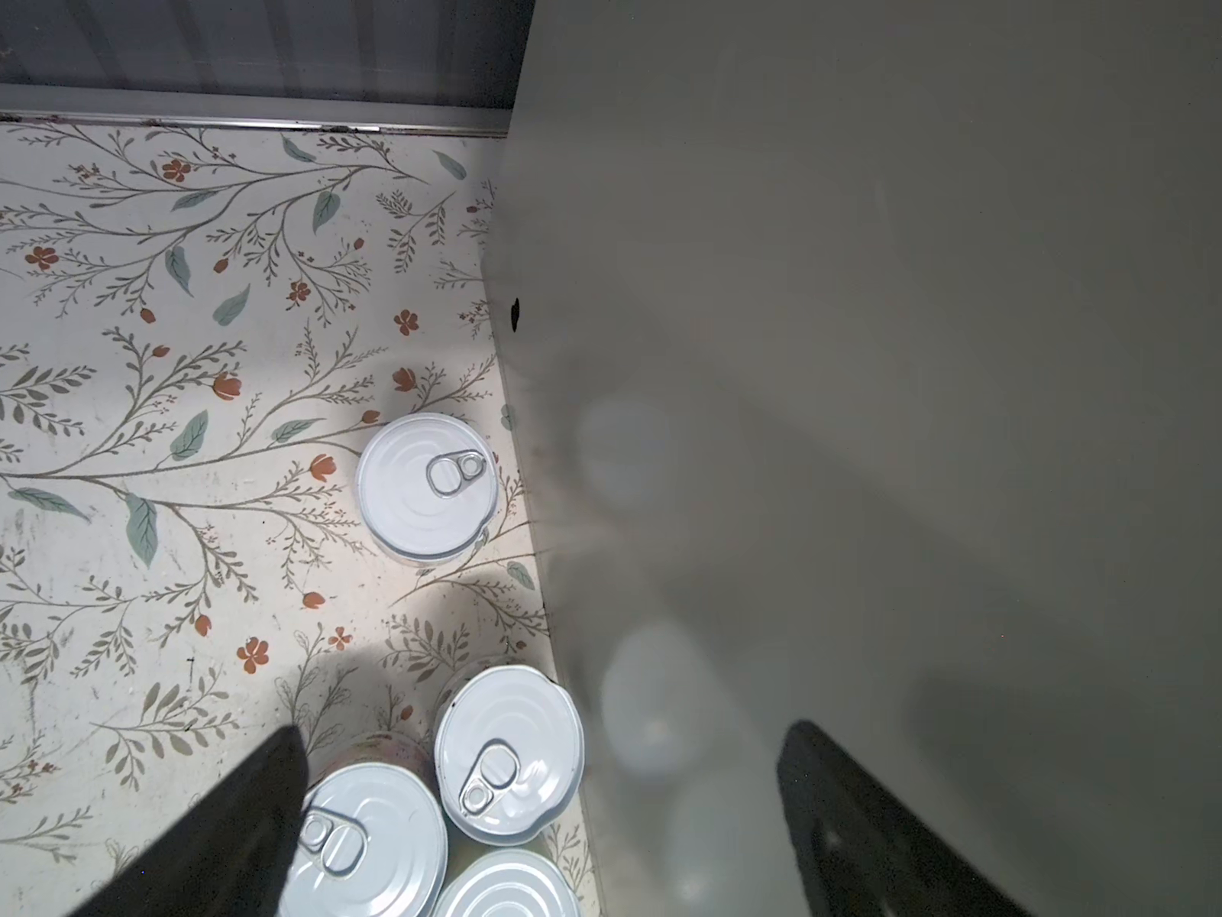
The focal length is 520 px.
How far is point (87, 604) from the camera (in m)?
0.275
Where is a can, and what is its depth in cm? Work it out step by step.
Pixel: (428, 475)
Endpoints: (401, 419), (453, 557)
Span in the image = sqrt((453 - 401)^2 + (557 - 419)^2) = 147 px
Actual span ≈ 7.5 cm
Depth = focal length * actual span / span in the image = 520 * 7.5 / 147 = 26.5 cm
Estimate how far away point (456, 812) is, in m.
0.243
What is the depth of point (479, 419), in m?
0.352
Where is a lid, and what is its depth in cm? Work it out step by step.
Pixel: (509, 733)
Endpoints: (435, 754), (583, 754)
Span in the image = 583 - 435 = 148 px
Actual span ≈ 7.4 cm
Depth = focal length * actual span / span in the image = 520 * 7.4 / 148 = 26.0 cm
